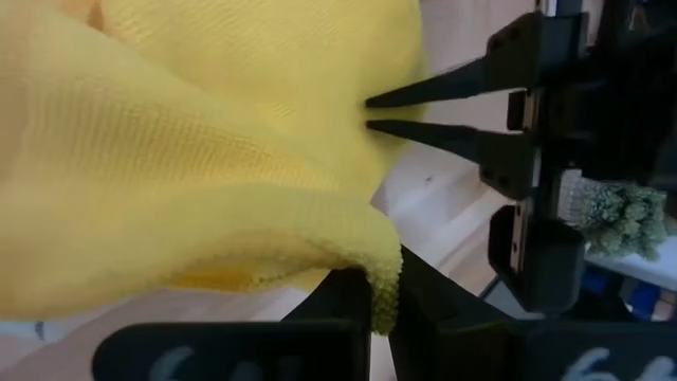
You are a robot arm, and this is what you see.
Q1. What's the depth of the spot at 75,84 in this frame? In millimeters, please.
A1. Approx. 89mm.

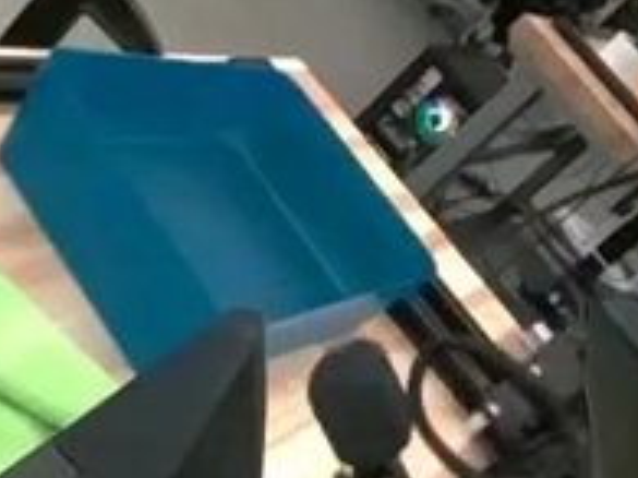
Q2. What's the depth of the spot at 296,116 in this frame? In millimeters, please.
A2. Approx. 767mm.

